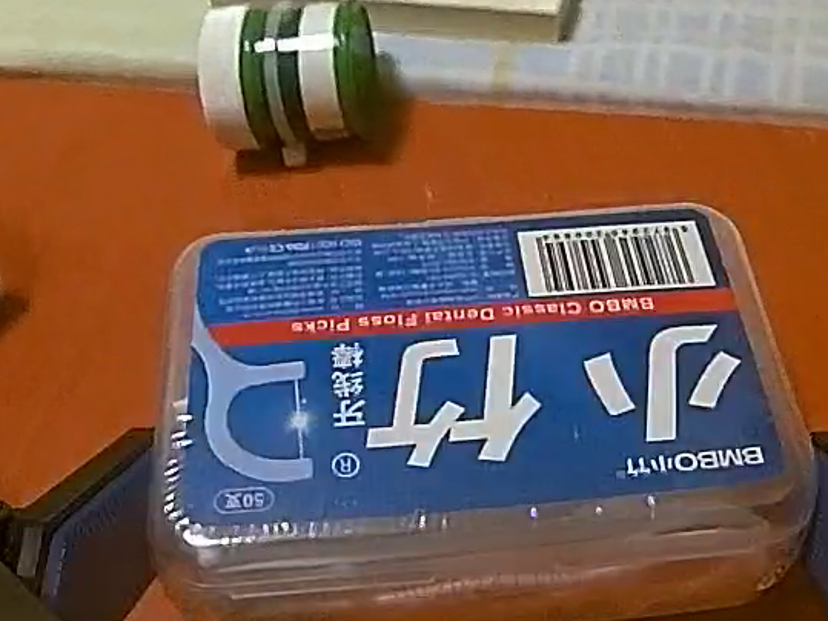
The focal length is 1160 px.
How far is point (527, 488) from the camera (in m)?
0.12
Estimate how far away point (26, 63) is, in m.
0.28
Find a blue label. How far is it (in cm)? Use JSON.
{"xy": [570, 355], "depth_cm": 13.3}
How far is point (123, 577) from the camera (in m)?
0.11
